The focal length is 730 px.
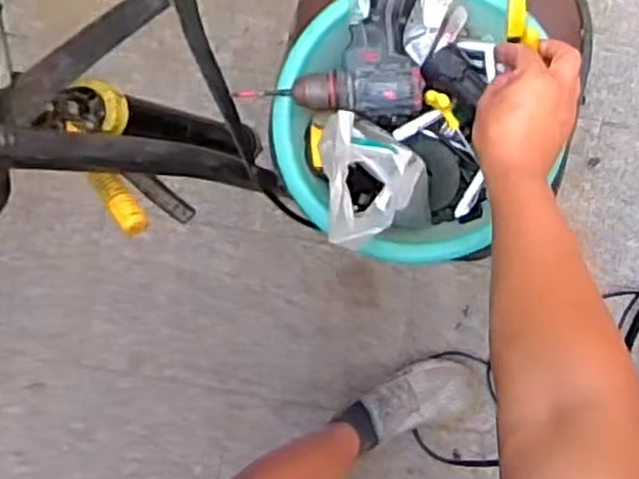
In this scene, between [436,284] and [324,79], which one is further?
[436,284]

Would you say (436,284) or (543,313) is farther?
(436,284)

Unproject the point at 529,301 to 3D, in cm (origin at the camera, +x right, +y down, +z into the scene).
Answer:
(16.2, 4.8, 54.5)

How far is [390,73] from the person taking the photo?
32.10 inches

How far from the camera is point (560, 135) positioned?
2.155ft

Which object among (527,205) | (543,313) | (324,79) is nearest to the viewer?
(543,313)

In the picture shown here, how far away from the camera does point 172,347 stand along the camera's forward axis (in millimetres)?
1521

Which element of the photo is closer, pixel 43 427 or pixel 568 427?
pixel 568 427

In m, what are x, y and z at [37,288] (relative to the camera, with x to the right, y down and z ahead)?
(-0.520, 0.093, 1.595)

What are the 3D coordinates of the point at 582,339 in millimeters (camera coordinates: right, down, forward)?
(185, 71, 493)

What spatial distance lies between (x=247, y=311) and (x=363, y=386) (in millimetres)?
266

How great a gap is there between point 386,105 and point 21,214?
39.45 inches

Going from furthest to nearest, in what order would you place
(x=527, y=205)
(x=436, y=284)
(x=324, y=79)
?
(x=436, y=284) > (x=324, y=79) > (x=527, y=205)

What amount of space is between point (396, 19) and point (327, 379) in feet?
2.655

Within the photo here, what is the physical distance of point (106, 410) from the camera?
61.39 inches

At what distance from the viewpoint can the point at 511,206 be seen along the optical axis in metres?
0.606

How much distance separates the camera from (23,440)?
1592 millimetres

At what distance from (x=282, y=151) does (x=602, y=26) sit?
32.64 inches

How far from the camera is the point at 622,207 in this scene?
4.283 feet

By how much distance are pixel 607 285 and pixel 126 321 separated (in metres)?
0.929

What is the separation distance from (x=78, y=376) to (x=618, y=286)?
105.5 cm

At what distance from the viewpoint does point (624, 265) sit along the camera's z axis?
1300mm

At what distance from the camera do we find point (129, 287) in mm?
1545
